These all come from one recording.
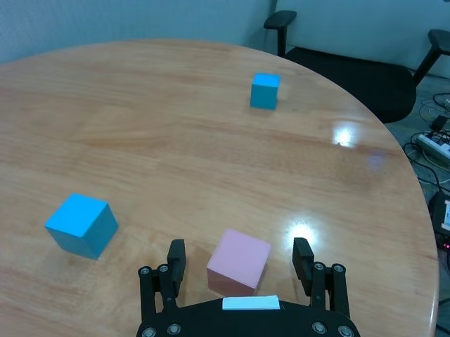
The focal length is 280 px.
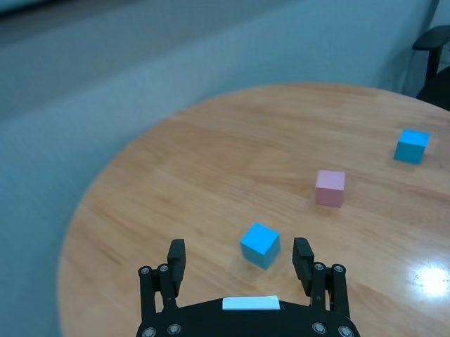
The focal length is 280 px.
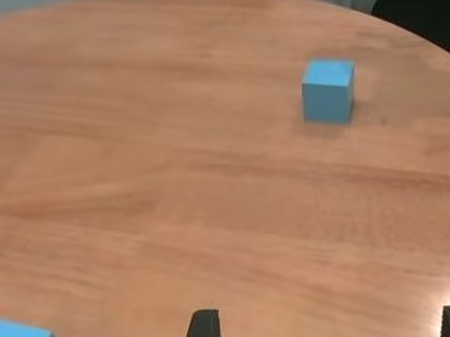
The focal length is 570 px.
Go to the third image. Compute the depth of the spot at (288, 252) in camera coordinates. about 29.4 centimetres
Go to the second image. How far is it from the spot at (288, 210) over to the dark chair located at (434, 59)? about 111.7 centimetres
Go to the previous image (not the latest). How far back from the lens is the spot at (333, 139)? about 42.2 centimetres
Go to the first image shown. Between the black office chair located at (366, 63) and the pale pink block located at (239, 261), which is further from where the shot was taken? the black office chair
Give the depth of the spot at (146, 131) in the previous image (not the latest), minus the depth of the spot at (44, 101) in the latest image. 11.3 centimetres
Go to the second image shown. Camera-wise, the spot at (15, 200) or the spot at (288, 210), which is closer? the spot at (288, 210)
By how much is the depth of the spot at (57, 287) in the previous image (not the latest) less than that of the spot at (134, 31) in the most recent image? 18.4 centimetres
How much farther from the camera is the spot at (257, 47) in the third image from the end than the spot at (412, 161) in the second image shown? 89.7 centimetres
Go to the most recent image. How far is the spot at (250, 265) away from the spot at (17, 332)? about 11.1 centimetres
